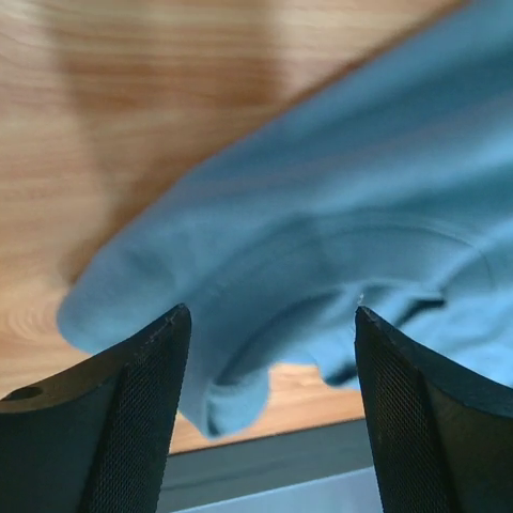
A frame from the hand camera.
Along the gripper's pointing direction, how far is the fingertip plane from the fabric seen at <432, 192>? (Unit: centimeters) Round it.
4 cm
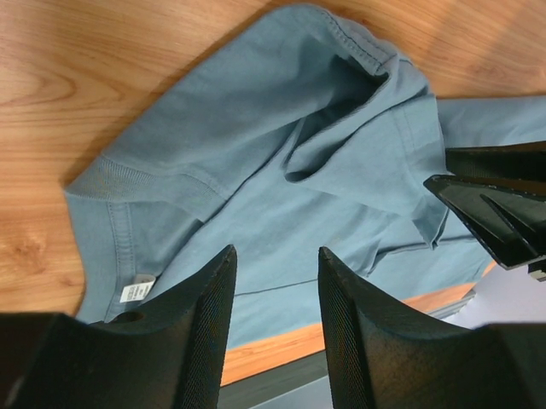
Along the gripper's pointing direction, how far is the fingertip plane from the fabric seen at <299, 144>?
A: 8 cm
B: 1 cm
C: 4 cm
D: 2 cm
A
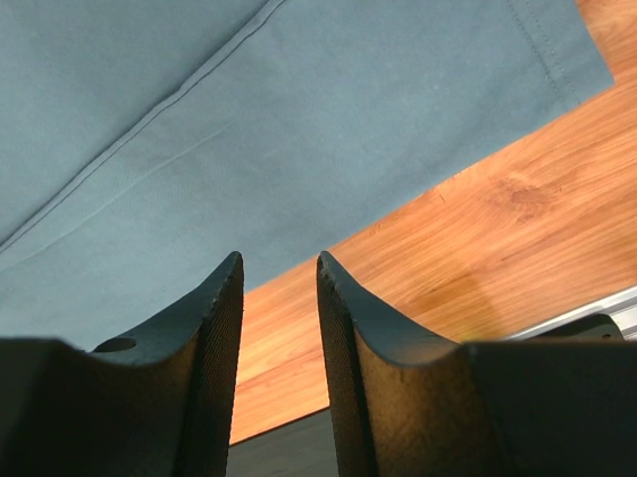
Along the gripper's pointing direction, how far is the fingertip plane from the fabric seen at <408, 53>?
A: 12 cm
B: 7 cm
A
